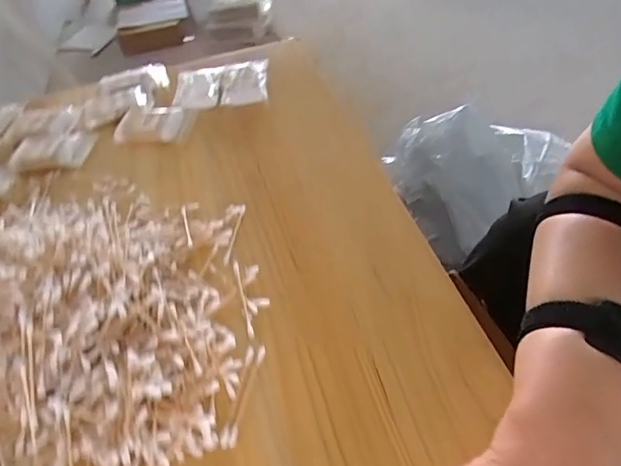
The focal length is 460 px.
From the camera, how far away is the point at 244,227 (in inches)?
17.88

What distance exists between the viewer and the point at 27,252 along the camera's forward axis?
0.35 m

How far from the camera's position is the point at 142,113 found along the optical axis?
1.869 ft

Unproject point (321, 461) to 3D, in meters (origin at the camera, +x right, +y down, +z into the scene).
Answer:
(0.008, 0.163, 0.329)

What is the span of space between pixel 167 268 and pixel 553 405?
31.3cm

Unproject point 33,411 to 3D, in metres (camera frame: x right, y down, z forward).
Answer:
(-0.186, 0.120, 0.309)

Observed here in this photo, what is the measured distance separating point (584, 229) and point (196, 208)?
34.5cm

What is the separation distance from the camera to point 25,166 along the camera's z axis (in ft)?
1.76

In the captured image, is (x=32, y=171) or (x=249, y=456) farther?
(x=32, y=171)

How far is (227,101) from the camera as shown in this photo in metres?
0.60

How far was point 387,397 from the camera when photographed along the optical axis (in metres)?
0.37

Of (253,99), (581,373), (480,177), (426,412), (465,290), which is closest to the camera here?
(581,373)

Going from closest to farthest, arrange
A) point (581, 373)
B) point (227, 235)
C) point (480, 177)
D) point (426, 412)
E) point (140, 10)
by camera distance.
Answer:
point (581, 373) → point (426, 412) → point (227, 235) → point (480, 177) → point (140, 10)

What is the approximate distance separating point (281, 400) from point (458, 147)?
2.249 ft

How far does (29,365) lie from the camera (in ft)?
1.03

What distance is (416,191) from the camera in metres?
0.94

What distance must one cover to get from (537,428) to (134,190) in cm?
42.0

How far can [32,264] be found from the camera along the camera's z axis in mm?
341

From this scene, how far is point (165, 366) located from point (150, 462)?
64 mm

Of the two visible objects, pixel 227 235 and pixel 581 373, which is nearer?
pixel 581 373

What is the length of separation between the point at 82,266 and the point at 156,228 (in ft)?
0.32

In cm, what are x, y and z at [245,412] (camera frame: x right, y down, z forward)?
(-4.7, 12.7, 32.9)

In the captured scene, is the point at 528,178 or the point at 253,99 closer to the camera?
the point at 253,99
